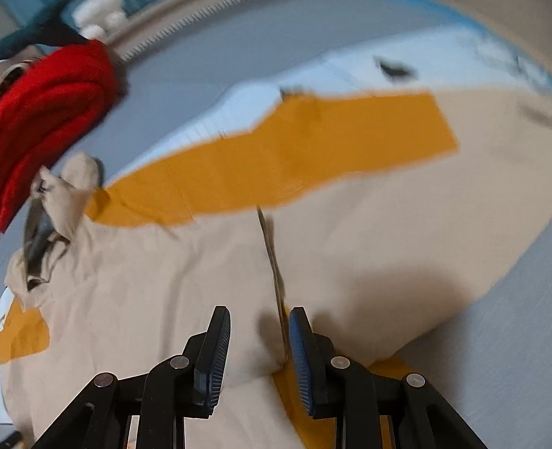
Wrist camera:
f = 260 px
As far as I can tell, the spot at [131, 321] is 19.9 cm from the camera.
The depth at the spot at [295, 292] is 17.1 cm.
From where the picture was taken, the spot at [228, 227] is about 21.5 cm away.
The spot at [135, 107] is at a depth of 42.8 cm.
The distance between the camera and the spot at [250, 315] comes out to 17.0 cm.
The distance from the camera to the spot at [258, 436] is 13.3 cm.
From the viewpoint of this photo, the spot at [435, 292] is 14.2 cm away.
